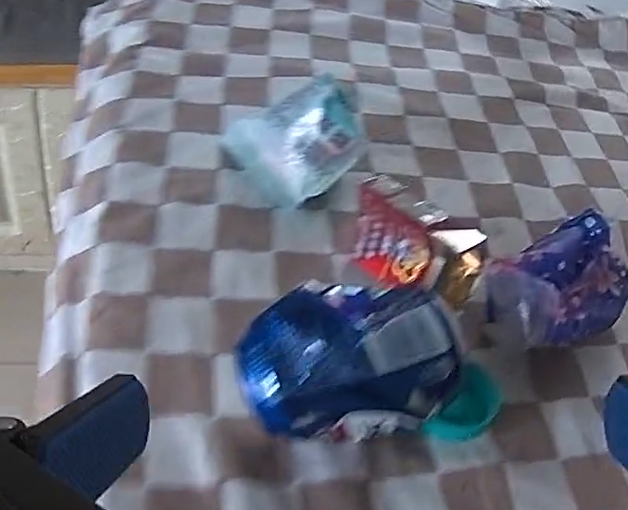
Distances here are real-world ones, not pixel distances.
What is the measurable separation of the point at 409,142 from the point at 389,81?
83mm

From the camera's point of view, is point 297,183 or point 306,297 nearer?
point 306,297

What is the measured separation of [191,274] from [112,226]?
64 millimetres

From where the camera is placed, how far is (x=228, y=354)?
37.8cm

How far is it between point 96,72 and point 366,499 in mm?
421

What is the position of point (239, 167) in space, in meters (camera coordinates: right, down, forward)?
(-0.053, -0.062, 0.488)

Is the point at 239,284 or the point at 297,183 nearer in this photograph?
the point at 239,284

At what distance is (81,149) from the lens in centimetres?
49.9

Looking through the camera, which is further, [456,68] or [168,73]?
[456,68]

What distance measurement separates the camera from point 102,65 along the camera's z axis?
0.570 metres

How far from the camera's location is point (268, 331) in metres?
0.330

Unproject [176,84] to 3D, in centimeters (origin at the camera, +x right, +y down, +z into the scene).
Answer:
(-11.3, -13.7, 54.5)

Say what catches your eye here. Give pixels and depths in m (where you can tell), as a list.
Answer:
- crumpled blue packet (346, 361): 0.315 m
- teal cap (467, 407)
- purple wrapper (559, 287): 0.378 m
- pale teal packet (300, 139): 0.459 m
- checked tablecloth (564, 120): 0.608 m

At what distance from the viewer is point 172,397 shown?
1.156ft

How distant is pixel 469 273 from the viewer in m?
0.389

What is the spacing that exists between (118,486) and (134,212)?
0.190 meters

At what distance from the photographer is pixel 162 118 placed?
1.681ft

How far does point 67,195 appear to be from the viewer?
0.473 m
